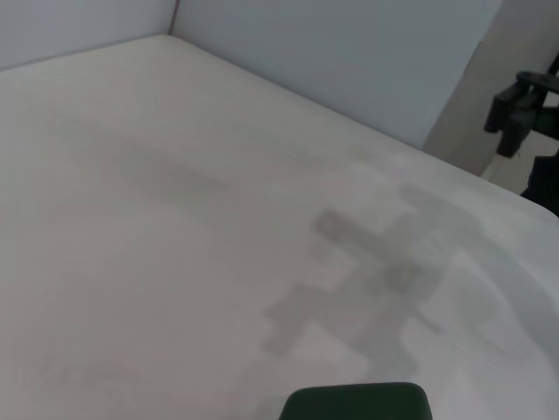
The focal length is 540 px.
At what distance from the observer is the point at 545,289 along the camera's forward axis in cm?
51.0

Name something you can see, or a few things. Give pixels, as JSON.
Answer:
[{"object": "case", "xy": [354, 403]}]

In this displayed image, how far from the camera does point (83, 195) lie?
371mm

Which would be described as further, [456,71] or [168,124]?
[456,71]

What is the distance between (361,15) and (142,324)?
0.52m

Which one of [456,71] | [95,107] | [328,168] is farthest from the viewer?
[456,71]

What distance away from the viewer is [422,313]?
40.1 cm

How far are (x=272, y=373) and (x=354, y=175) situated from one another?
318 millimetres

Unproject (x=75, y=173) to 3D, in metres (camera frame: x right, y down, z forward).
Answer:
(-0.147, -0.026, 0.389)

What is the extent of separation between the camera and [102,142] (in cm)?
44.0

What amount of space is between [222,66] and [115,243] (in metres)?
0.43

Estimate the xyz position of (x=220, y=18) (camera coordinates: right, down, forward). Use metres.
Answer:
(-0.078, -0.255, 0.719)

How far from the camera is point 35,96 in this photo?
46.3cm

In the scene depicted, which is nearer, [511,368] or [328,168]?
[511,368]

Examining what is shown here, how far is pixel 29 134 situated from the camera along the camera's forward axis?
1.345 feet

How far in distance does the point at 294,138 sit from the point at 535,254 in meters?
0.28

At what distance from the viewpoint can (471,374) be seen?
361 mm

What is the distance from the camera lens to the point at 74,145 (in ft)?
1.38
